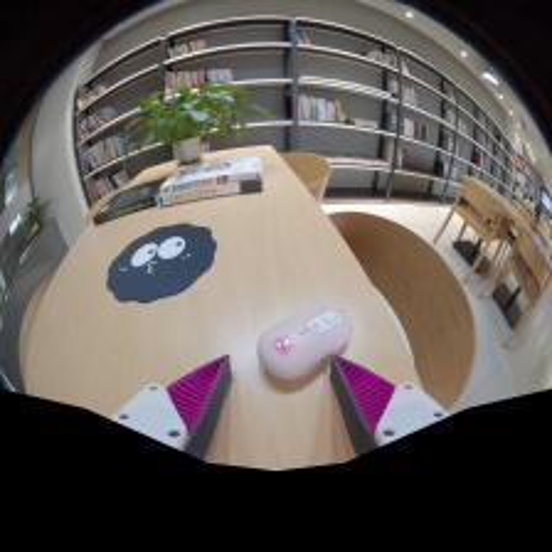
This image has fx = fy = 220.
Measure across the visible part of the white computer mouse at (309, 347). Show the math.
Physical span: about 5.1 cm
Edges: (292, 316), (319, 364)
Span in the image = sqrt((319 - 292)^2 + (364 - 316)^2) = 55 px
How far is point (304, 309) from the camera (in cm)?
21.8
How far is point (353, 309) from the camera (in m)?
0.250
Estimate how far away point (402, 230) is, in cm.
39.5
